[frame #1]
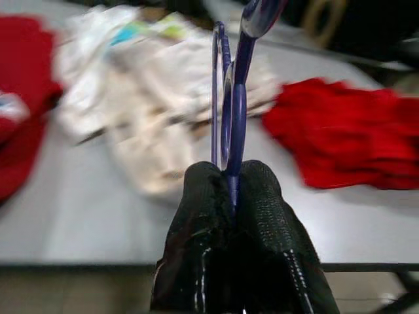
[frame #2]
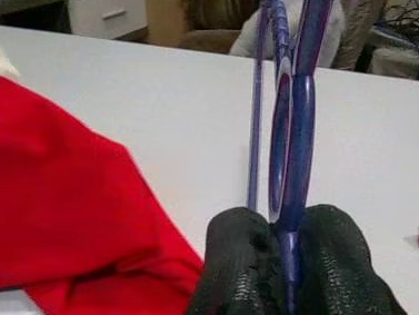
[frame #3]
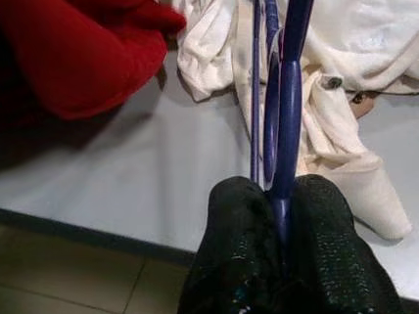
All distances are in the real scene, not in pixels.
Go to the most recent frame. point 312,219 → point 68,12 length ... 15.3 centimeters
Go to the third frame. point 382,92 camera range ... 37.5 centimeters
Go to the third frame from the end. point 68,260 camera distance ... 19.5 centimeters
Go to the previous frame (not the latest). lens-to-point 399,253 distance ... 28.4 centimeters
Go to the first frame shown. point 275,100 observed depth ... 41.3 centimeters
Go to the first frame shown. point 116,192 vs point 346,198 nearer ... Point 116,192
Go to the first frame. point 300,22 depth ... 100.6 centimeters
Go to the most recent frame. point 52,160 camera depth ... 25.8 centimeters
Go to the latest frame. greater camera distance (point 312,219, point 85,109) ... Point 85,109
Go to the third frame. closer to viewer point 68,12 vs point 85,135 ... Point 68,12
